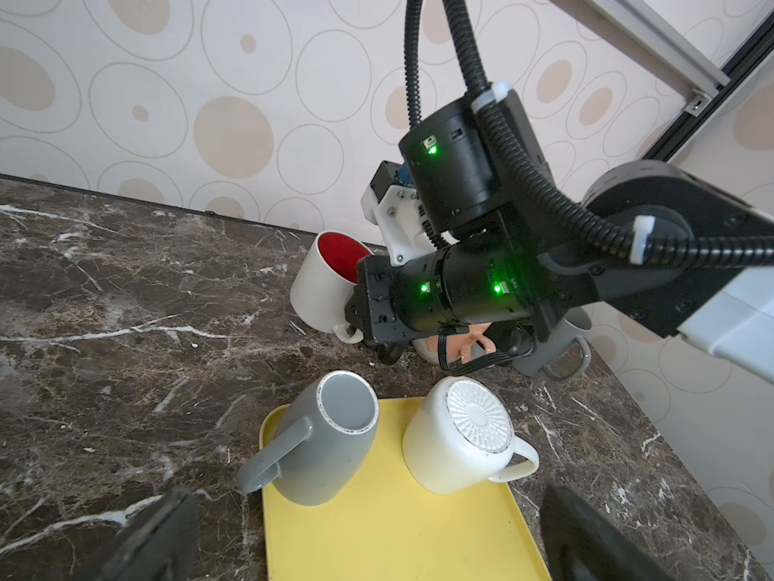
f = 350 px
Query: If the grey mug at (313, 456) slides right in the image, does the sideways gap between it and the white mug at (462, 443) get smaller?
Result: yes
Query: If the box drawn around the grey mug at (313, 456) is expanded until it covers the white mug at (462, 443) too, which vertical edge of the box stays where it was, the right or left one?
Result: left
